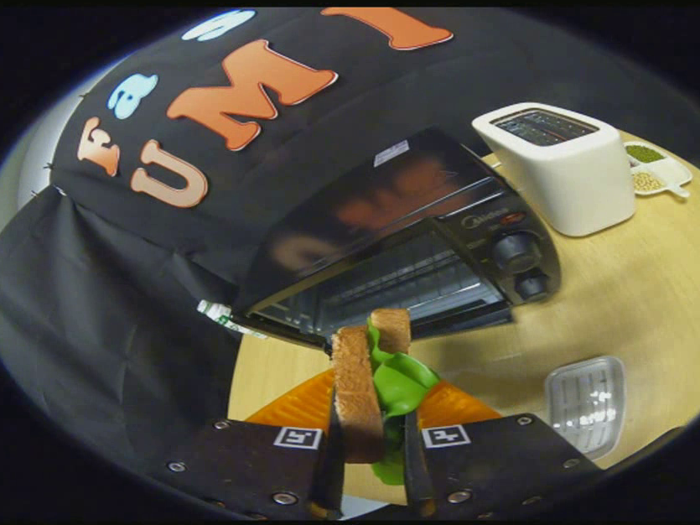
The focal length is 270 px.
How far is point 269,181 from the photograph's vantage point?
2.460 feet

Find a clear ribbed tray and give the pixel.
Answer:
(588,402)

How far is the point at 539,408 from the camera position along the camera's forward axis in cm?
16.7

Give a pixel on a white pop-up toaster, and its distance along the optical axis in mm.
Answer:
(567, 163), 175 mm

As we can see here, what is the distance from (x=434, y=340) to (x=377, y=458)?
0.247m

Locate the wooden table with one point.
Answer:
[667, 298]

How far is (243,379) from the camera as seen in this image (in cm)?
68.2

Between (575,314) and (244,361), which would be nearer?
(575,314)

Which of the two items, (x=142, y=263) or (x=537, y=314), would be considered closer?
(x=537, y=314)

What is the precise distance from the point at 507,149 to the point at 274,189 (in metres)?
0.670

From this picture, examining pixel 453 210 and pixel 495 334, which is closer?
pixel 453 210

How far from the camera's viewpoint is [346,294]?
1.437 feet

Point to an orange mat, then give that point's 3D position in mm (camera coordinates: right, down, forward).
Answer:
(298, 402), at (-22, 65, 96)

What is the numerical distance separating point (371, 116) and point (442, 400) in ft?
2.123

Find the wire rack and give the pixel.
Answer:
(407, 284)

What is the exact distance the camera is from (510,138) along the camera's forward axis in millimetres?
240

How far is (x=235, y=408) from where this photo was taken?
609 mm

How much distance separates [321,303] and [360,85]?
0.528 m

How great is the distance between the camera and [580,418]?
0.126m

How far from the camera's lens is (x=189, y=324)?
1142mm

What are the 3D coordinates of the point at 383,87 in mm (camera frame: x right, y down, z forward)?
(62, -442, 484)

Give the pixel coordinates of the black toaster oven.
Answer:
(407, 239)

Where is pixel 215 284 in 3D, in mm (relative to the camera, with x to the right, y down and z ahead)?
(-654, 115, 1221)
